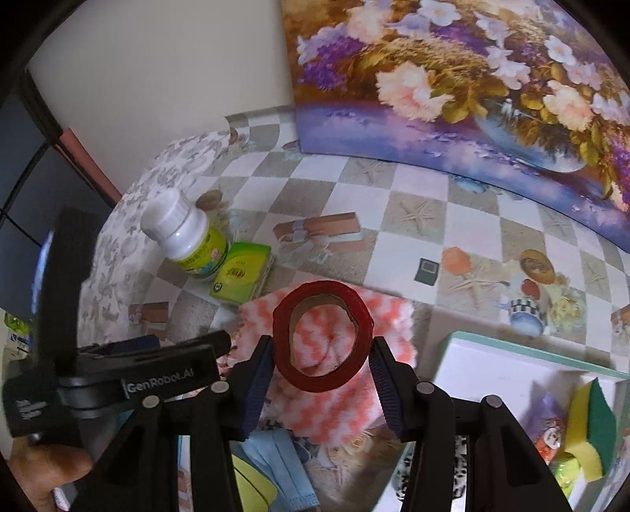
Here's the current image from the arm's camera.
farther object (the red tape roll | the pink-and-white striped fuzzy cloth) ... the pink-and-white striped fuzzy cloth
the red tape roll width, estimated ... 4.9 cm
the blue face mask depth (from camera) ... 15.1 cm
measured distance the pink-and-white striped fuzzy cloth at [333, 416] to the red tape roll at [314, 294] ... 9.1 cm
